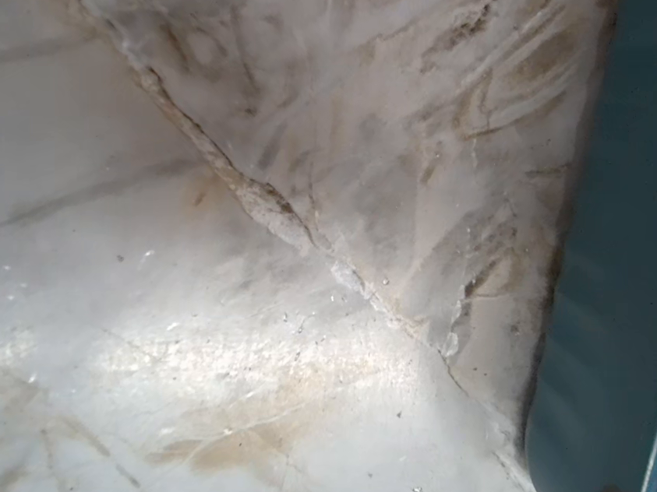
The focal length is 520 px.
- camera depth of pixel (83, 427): 16.1 cm
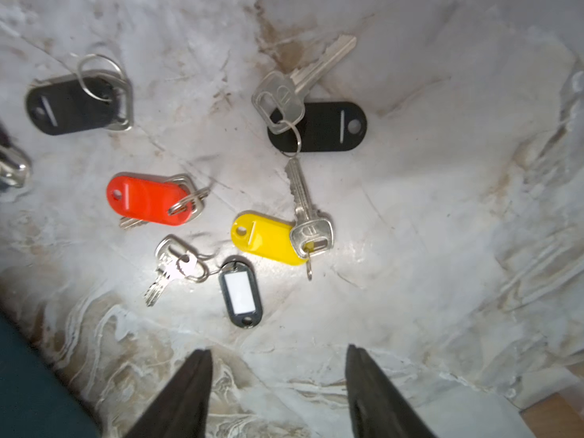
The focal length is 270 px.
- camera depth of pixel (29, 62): 12.3 cm
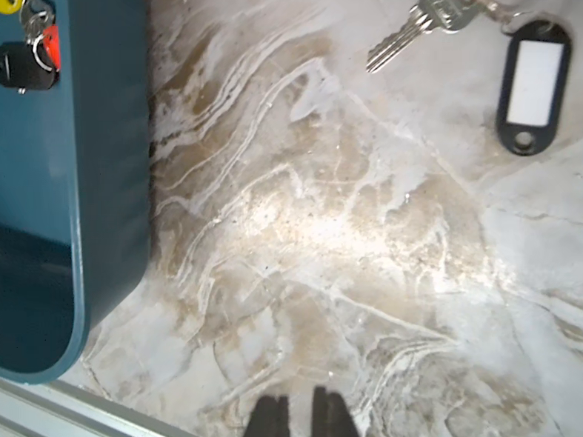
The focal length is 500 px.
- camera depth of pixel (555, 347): 21.6 cm
